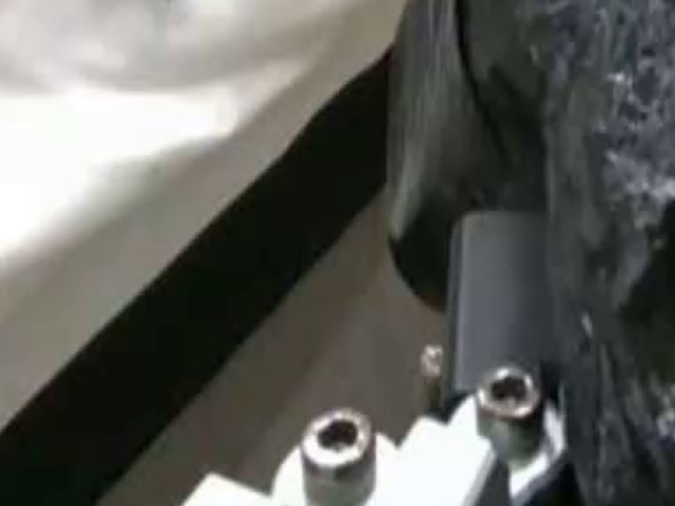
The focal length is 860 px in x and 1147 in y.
Q1. Camera distance of point (x=129, y=308)?
A1. Estimated at 37.3 cm.

Q2. The crinkled black bag near (x=651, y=146): less than 13 cm from camera?
A2. Yes.

Q3. What's the range from the camera to point (x=166, y=90)?
A3. It's 34.6 cm away.

Q4. Quick one: how much further out is point (x=283, y=338) than point (x=53, y=280)?
A4. Depth difference is 15.7 cm.

Q5. Out of point (x=29, y=195) and point (x=104, y=324), which is closer in?
A5. It's point (x=29, y=195).

Q6. please estimate depth for point (x=152, y=209)
A6. Its depth is about 34.7 cm.

Q7. Point (x=152, y=209) is how far from the crinkled black bag near (x=651, y=146)?
A7. Approximately 28.0 cm.

Q8. Calculate the distance from point (x=29, y=195) to point (x=283, y=338).
A8. Somewhere around 19.0 cm.

